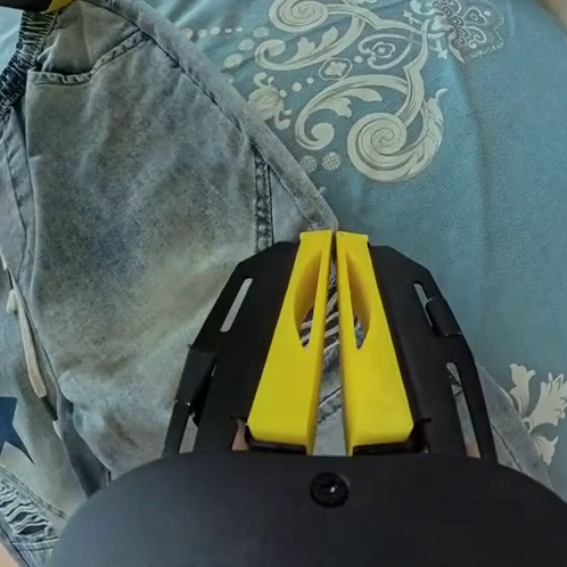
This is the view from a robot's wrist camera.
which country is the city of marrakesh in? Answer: marrakesh is in morocco.
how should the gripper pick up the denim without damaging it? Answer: pinch a sturdy edge or seam and lift slowly, keeping clear of the frayed, ripped parts.
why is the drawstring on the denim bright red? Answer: it isn't red, the drawstring is a whitish cream colour.
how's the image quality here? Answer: a bit soft, but clear enough
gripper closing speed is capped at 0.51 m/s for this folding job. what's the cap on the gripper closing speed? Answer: 0.51 m/s
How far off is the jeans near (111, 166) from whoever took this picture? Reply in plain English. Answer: 26.7cm from the camera.
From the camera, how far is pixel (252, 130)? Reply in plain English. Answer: Pixel (252, 130) sits about 26.1cm away.
